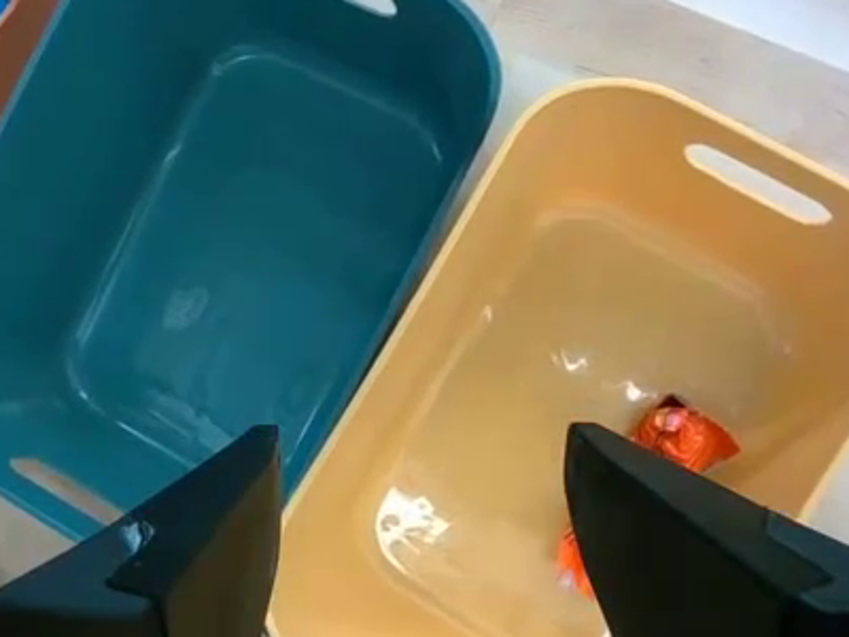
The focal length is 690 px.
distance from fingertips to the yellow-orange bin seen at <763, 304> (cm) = 20.1
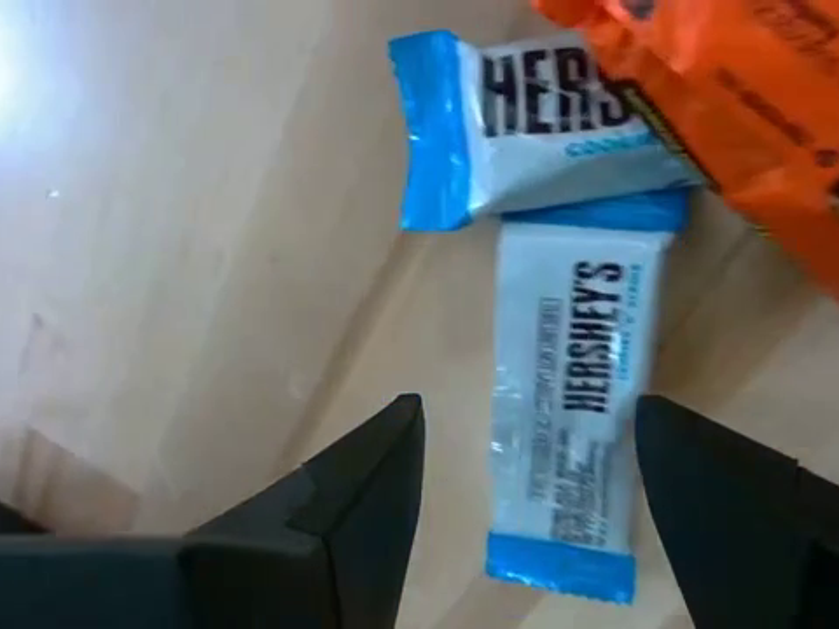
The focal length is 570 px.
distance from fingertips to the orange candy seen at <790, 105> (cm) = 6.7
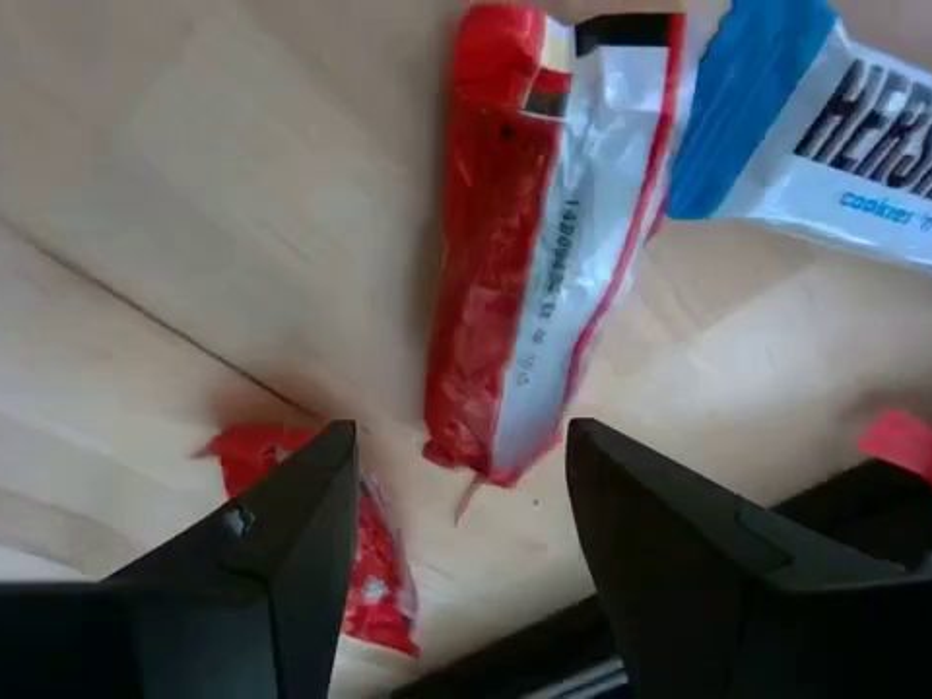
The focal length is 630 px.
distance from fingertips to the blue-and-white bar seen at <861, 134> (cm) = 7.7
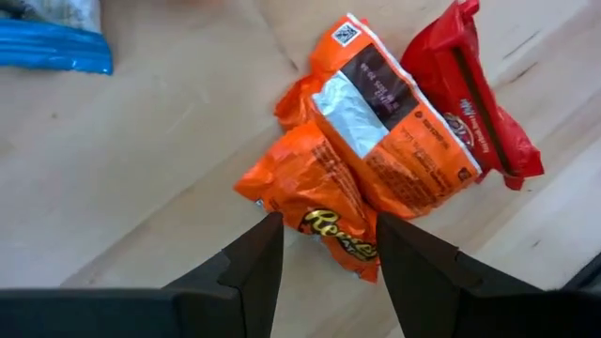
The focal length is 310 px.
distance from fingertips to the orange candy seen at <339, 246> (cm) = 1.1
